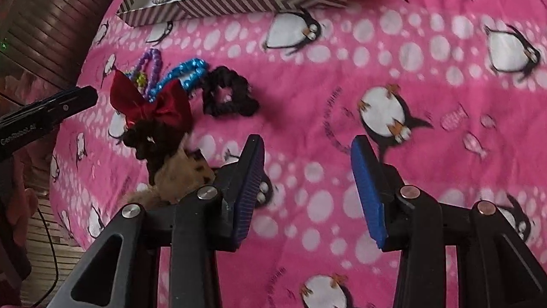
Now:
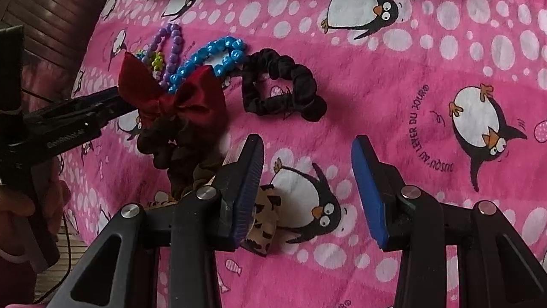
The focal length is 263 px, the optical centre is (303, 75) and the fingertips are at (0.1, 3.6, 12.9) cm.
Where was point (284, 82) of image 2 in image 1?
[229, 89]
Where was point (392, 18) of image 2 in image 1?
[316, 37]
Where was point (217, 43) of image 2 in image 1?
[186, 63]
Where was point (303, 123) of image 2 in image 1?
[245, 121]
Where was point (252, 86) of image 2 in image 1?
[210, 95]
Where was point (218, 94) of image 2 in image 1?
[185, 102]
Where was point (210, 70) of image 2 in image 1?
[178, 83]
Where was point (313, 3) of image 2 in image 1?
[258, 29]
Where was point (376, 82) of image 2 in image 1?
[300, 87]
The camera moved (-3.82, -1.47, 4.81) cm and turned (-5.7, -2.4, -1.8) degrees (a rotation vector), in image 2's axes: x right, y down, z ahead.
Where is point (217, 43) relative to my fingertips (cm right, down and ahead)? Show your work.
Match in image 1: (186, 63)
Lens distortion: too large to triangulate
Estimated depth ≈ 20.0 cm
Right of the camera ≈ -6.9 cm
Down from the camera ≈ -2.5 cm
Offset = (right, down, depth) - fingertips = (-6.9, -2.5, 20.0) - (0.1, 3.6, 12.9) = (-7.0, -6.1, 7.1) cm
Is that point where the fingertips would close? no
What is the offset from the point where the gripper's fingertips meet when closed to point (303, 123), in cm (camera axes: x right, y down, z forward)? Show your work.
Match in image 1: (245, 121)
Lens distortion: small
With the camera's turn undone = (245, 121) rotated by (5.7, 2.4, 1.8) degrees = (256, 93)
Shift in x = 256 - 303 = -47 px
Pixels from centre = 256 - 303 = -47 px
Depth = (focal length · move right - pixels from centre · move ahead) / shift = (263 · (-3.82) - (-47) · 4.81) / (-47) = (-1004.66 - (-226.07)) / (-47) = -778.59 / (-47) = 16.6 cm
Right of the camera = (x - centre x) · depth / focal length = (303 - 303) · 16.6 / 263 = 0.0 cm
Down from the camera = (y - centre y) · depth / focal length = (123 - 75) · 16.6 / 263 = 3.0 cm
Offset = (right, down, depth) - fingertips = (0.0, 3.0, 16.6) - (0.1, 3.6, 12.9) = (-0.1, -0.6, 3.7) cm
Is that point where the fingertips would close? no
